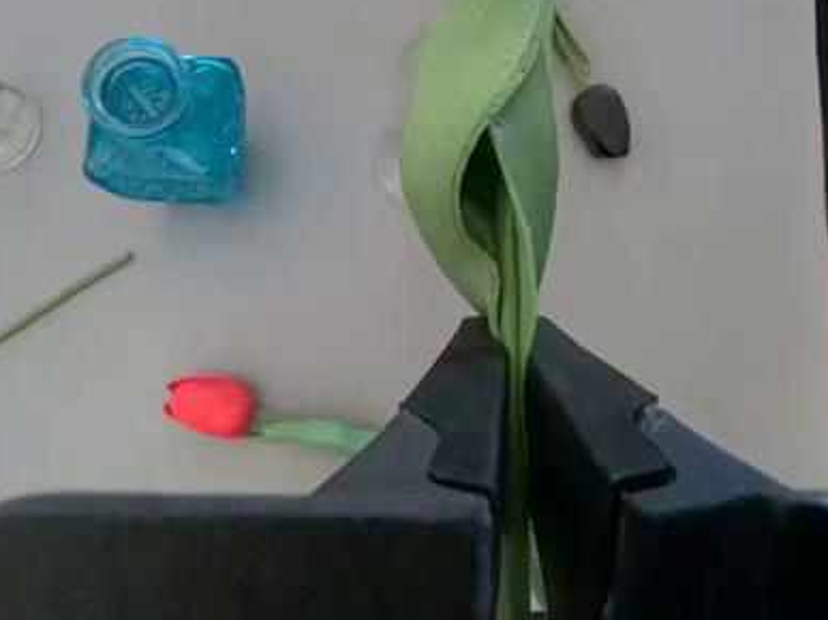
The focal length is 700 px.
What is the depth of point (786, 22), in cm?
47.5
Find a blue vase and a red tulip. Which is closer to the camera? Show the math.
Blue vase: pixel (163, 97), depth ≈ 29.8 cm
Red tulip: pixel (210, 405), depth ≈ 36.3 cm
Depths: 29.8 < 36.3
Closer: blue vase
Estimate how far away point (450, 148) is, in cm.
8.8
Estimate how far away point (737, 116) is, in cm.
45.9
